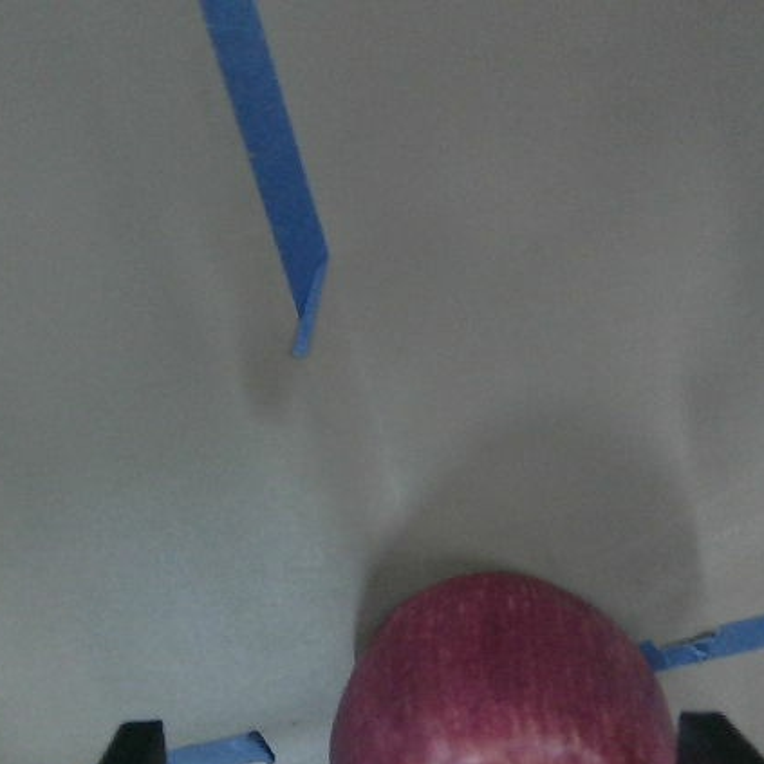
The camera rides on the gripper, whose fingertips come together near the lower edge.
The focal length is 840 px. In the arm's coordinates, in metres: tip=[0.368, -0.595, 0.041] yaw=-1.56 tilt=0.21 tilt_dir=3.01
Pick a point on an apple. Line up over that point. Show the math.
Apple: pixel (504, 732)
Going straight down, the gripper lands at: (415, 735)
Gap right in the picture ≈ 0.015 m
Gap up in the picture ≈ 0.008 m
Picture right, in the arm's axes = (cos(yaw), sin(yaw)) = (cos(-1.56), sin(-1.56)) = (0.011, -1.000)
Picture up, in the arm's axes = (-sin(yaw), cos(yaw)) = (1.000, 0.011)
Move = gap right × picture right + gap up × picture up = 0.015 × (0.011, -1.000) + 0.008 × (1.000, 0.011) = (0.008, -0.015) m
New position = tip + move = (0.368, -0.595) + (0.008, -0.015) = (0.376, -0.610) m
Length of the move = √(0.008² + (-0.015)²) = 0.017 m
Already lined up (within 0.02 m)? 0.017 < 0.02, so yes
